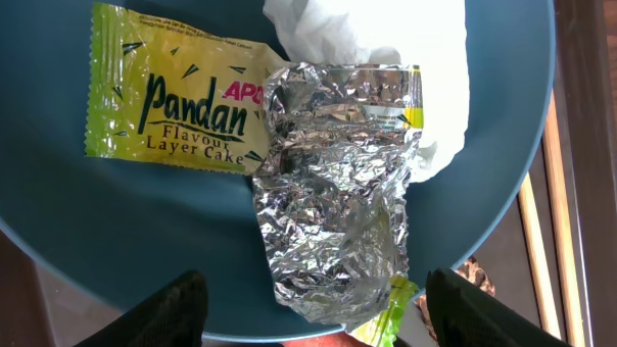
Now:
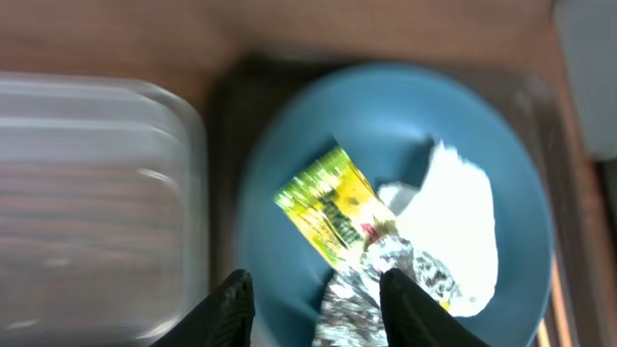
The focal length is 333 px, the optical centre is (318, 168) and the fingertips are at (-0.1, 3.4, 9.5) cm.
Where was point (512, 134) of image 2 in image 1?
out of view
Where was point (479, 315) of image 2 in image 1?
[439, 176]
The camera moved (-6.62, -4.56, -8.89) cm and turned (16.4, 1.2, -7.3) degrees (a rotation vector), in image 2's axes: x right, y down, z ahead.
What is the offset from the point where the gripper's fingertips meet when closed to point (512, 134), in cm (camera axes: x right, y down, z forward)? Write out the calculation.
Match in image 1: out of view, so can't triangulate
Depth by eye ≈ 22.8 cm
Right of the camera = (x - centre x) · depth / focal length = (512 - 318) · 22.8 / 333 = 13.3 cm
Down from the camera = (y - centre y) · depth / focal length = (134 - 168) · 22.8 / 333 = -2.3 cm
Offset = (right, down, depth) - fingertips = (13.3, -2.3, 22.8) - (-0.1, 3.4, 9.5) = (13.4, -5.7, 13.3) cm
Would closing now pinch that exact spot? no
